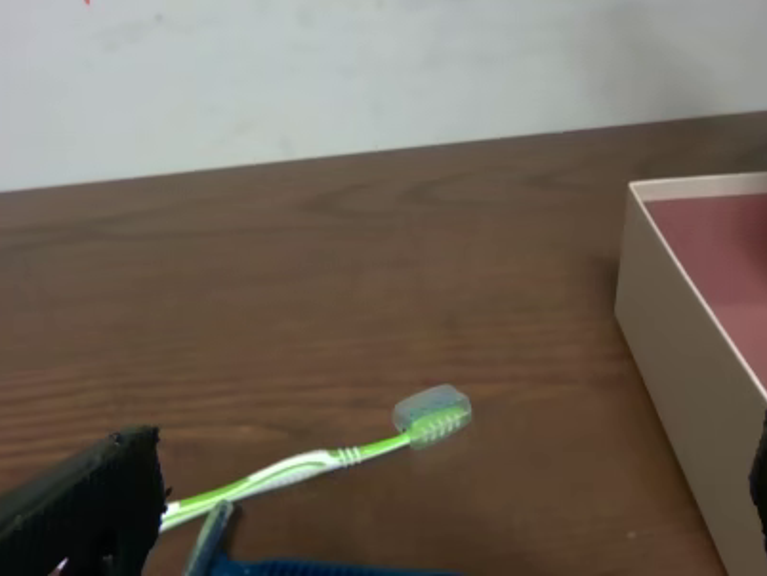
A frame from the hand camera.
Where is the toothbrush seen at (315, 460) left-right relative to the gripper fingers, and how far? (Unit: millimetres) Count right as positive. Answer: -62
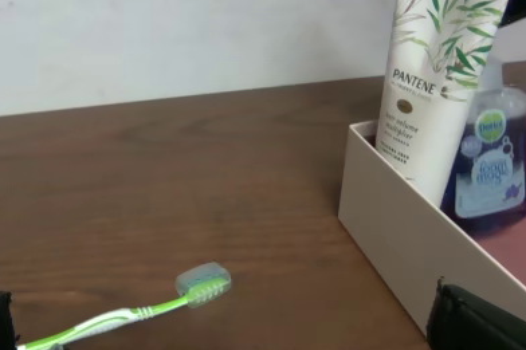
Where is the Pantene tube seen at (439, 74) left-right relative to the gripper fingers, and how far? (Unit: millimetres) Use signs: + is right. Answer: 135
